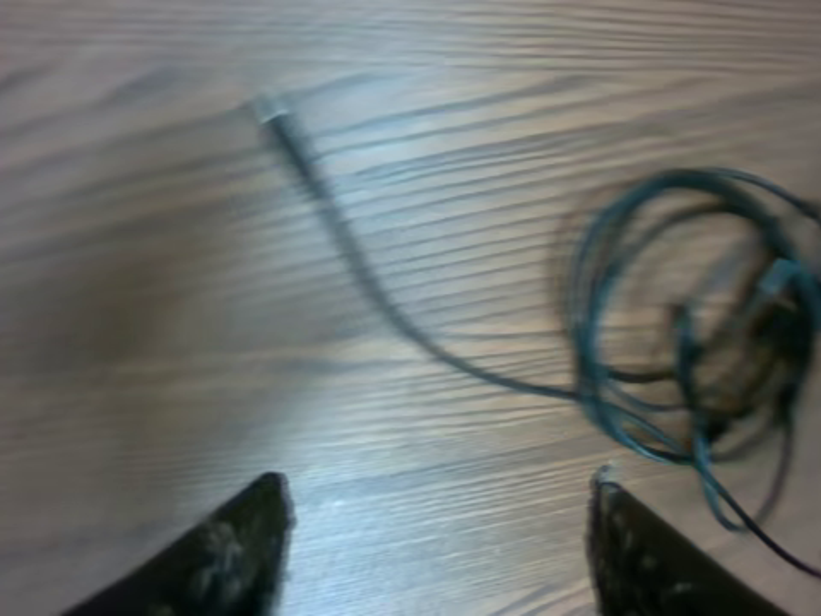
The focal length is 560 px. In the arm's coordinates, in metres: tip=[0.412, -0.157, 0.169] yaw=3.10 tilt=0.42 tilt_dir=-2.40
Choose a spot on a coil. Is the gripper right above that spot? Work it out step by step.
Coil: at (702, 325)
Where the gripper would land: (328, 322)
Gap right in the picture ≈ 0.214 m
Gap up in the picture ≈ -0.011 m
Picture right, in the arm's axes = (cos(yaw), sin(yaw)) = (cos(3.10), sin(3.10)) = (-0.999, 0.042)
Picture up, in the arm's axes = (-sin(yaw), cos(yaw)) = (-0.042, -0.999)
Move = gap right × picture right + gap up × picture up = 0.214 × (-0.999, 0.042) + (-0.011) × (-0.042, -0.999) = (-0.213, 0.020) m
Target = tip + move = (0.412, -0.157) + (-0.213, 0.020) = (0.199, -0.137) m
Distance to move = √((-0.213)² + 0.020²) = 0.214 m
Lined up (within 0.02 m)? 0.214 ≥ 0.02, so no
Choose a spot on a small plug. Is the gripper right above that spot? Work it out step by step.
Small plug: at (277, 117)
Where the gripper would land: (328, 322)
Gap right in the picture ≈ -0.020 m
Gap up in the picture ≈ 0.090 m
Picture right, in the arm's axes = (cos(yaw), sin(yaw)) = (cos(3.10), sin(3.10)) = (-0.999, 0.042)
Picture up, in the arm's axes = (-sin(yaw), cos(yaw)) = (-0.042, -0.999)
Move = gap right × picture right + gap up × picture up = -0.020 × (-0.999, 0.042) + 0.090 × (-0.042, -0.999) = (0.016, -0.091) m
Target = tip + move = (0.412, -0.157) + (0.016, -0.091) = (0.428, -0.248) m
Distance to move = √(0.016² + (-0.091)²) = 0.092 m
Lined up (within 0.02 m)? 0.092 ≥ 0.02, so no
